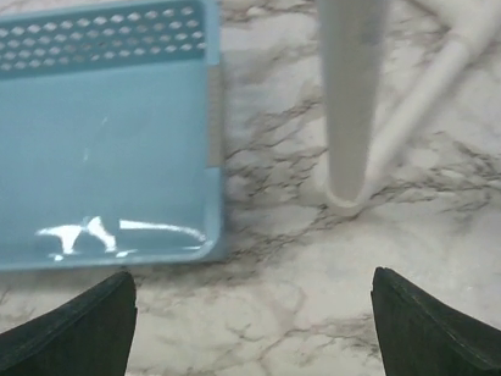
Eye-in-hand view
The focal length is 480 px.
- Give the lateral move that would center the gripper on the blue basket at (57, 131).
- left 0.198 metres
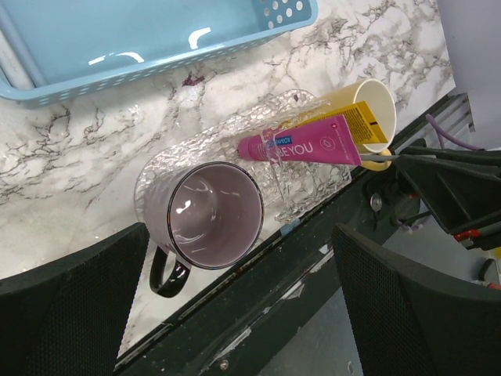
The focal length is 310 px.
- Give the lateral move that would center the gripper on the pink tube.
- right 0.066 metres
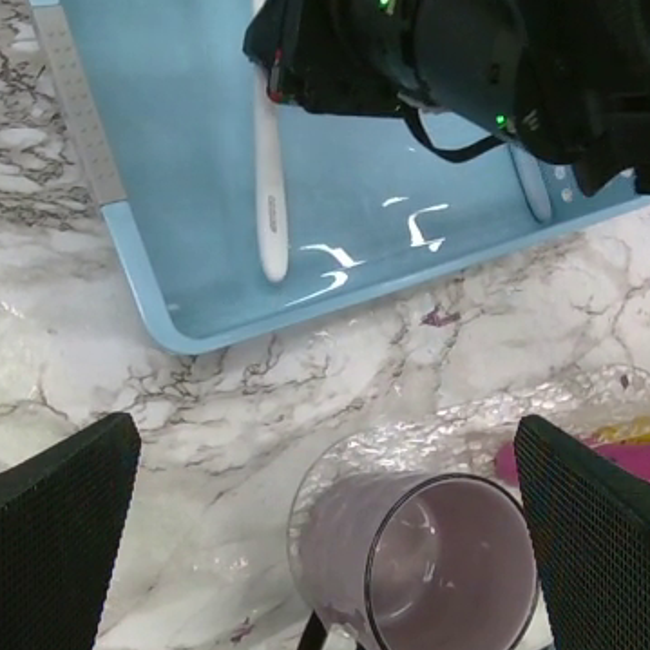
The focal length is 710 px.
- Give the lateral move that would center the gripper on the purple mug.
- right 0.039 metres
